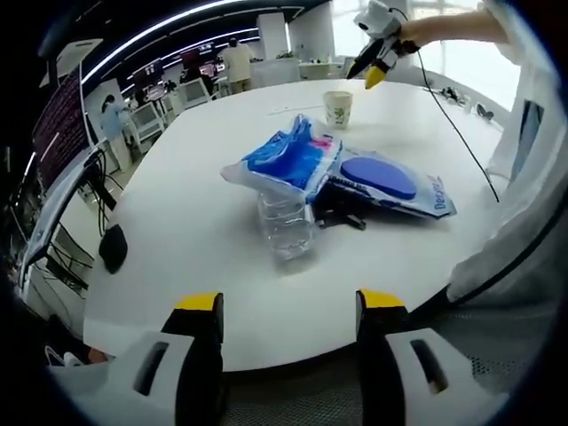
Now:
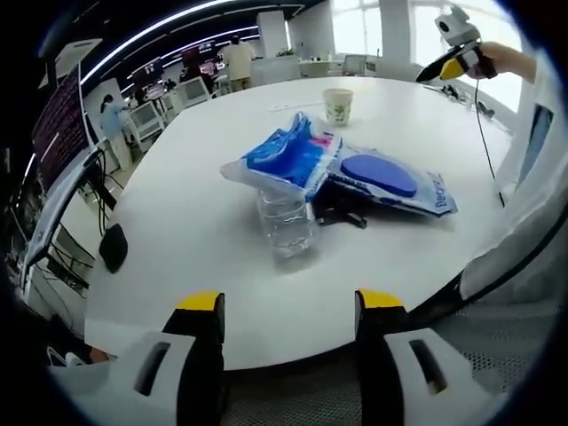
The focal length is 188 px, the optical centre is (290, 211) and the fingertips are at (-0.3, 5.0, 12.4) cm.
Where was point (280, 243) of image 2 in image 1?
[280, 245]
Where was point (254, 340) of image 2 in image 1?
[253, 341]
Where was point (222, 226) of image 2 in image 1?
[222, 228]
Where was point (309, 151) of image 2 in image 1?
[309, 153]
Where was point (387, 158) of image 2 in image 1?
[386, 160]
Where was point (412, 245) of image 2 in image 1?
[410, 247]
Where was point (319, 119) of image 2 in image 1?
[318, 121]
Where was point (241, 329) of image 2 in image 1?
[240, 330]
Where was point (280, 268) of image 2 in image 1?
[280, 270]
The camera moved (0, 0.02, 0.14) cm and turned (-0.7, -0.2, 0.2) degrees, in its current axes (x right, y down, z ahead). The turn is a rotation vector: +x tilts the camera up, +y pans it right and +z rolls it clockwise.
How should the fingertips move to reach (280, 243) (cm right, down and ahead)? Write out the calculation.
Same point in image 1: (280, 245)
Lens distortion: small
Without the rotation = (280, 245) rotated by (0.7, 0.2, -0.2) degrees = (281, 243)
Disparity in x = 281 − 280 = 1 px, too small to triangulate
Estimated depth ≈ 18.4 cm
Right of the camera = (x − centre x) × depth ÷ focal length = (280 − 290) × 18.4 ÷ 188 = -1.0 cm
Down from the camera = (y − centre y) × depth ÷ focal length = (243 − 211) × 18.4 ÷ 188 = 3.1 cm
From the fingertips = (right, down, depth) − fingertips = (-1.0, 3.1, 18.4) − (-0.3, 5.0, 12.4) = (-0.7, -1.9, 6.0) cm
Between the fingers? no
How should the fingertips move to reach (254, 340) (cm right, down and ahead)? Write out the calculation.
Same point in image 1: (253, 341)
Lens distortion: too large to triangulate
Estimated depth ≈ 13.7 cm
Right of the camera ≈ -3.2 cm
Down from the camera ≈ 11.6 cm
From the fingertips = (right, down, depth) − fingertips = (-3.2, 11.6, 13.7) − (-0.3, 5.0, 12.4) = (-2.9, 6.6, 1.3) cm
Between the fingers? no
